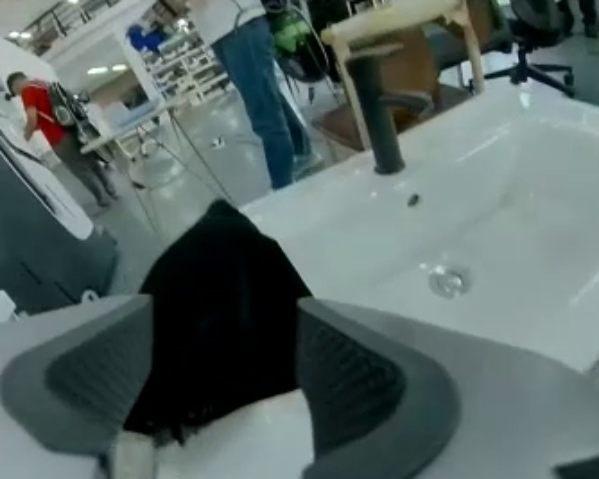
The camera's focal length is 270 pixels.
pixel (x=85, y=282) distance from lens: 1029 millimetres.
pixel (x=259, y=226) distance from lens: 412 millimetres.
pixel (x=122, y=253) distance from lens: 1470 millimetres.
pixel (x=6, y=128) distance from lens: 695 millimetres.
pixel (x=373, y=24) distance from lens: 393 millimetres.
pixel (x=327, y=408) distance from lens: 108 millimetres.
